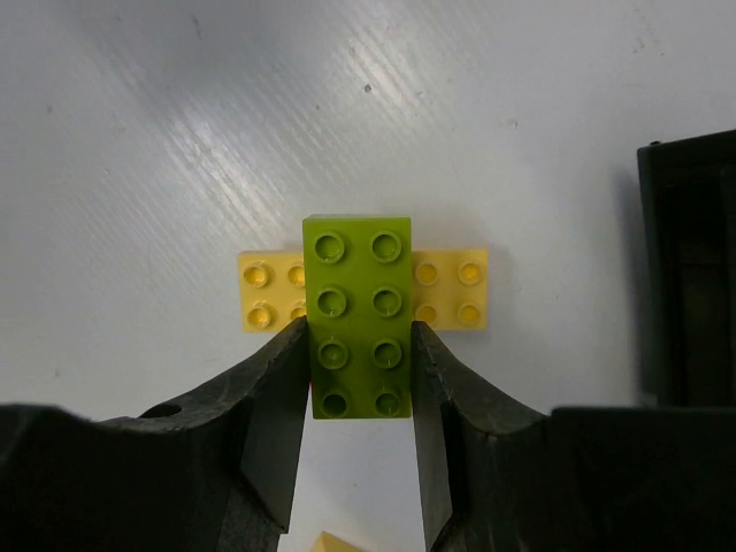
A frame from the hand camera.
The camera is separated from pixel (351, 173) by 19.4 centimetres.
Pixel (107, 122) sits 19.5 centimetres from the camera.
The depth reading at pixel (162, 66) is 18.9 centimetres.
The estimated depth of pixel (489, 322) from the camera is 20.4 centimetres.
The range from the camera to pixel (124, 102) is 19.3 centimetres.
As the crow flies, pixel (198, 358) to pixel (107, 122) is 11.3 centimetres.
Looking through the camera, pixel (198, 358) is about 21.4 centimetres away.
